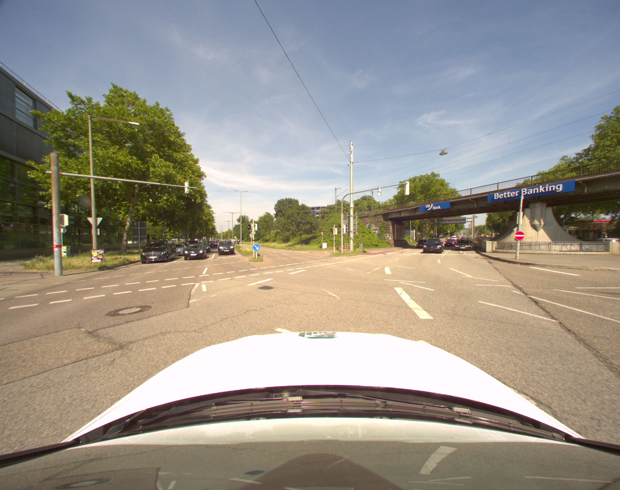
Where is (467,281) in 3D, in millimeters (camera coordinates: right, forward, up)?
(5629, 8546, -1355)

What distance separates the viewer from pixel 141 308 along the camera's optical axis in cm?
587

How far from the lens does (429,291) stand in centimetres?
690

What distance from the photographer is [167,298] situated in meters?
6.77

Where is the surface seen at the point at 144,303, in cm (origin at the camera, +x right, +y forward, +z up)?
(-463, 633, -160)

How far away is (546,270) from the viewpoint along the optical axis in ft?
36.2

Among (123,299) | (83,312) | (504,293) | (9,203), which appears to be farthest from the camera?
(9,203)

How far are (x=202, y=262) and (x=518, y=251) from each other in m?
26.8

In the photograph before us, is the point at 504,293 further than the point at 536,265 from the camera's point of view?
No

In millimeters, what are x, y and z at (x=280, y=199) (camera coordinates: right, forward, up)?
(-11295, 77377, 14396)

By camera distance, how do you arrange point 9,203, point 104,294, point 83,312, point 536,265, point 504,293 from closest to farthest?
point 83,312 → point 504,293 → point 104,294 → point 536,265 → point 9,203

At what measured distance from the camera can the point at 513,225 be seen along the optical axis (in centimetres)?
2660

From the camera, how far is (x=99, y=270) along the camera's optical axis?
48.0 ft

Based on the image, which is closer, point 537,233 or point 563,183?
point 563,183

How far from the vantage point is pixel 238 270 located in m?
13.0

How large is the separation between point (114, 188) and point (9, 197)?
21.9 m

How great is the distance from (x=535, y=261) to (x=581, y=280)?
629 cm

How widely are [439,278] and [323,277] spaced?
180 inches

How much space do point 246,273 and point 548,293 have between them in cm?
1118

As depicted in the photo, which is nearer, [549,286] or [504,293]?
[504,293]

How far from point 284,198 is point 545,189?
215 feet

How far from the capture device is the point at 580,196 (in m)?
22.1

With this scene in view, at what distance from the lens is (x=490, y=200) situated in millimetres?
25244
